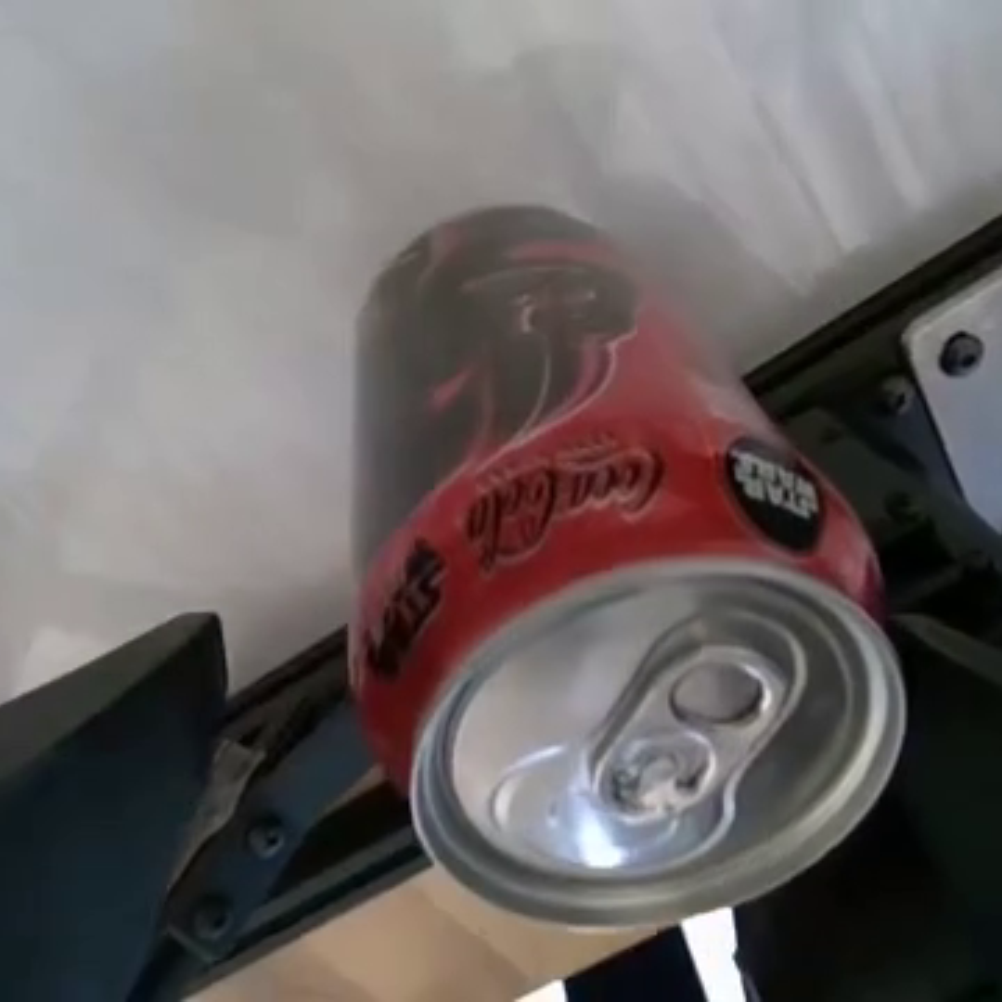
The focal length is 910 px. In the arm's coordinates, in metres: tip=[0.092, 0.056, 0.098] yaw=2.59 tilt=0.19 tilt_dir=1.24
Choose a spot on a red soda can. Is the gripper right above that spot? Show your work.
Red soda can: at (624, 666)
Spot straight below the gripper: (568, 655)
Gap right in the image ≈ 0.005 m
Gap up in the image ≈ 0.005 m
Image right, in the arm's axes = (cos(yaw), sin(yaw)) = (cos(2.59), sin(2.59)) = (-0.852, 0.524)
Image up, in the arm's axes = (-sin(yaw), cos(yaw)) = (-0.524, -0.852)
Move = gap right × image right + gap up × image up = 0.005 × (-0.852, 0.524) + 0.005 × (-0.524, -0.852) = (-0.007, -0.002) m
New position = tip + move = (0.092, 0.056) + (-0.007, -0.002) = (0.085, 0.054) m
Length of the move = √((-0.007)² + (-0.002)²) = 0.007 m
Lined up (within 0.02 m)? 0.007 < 0.02, so yes
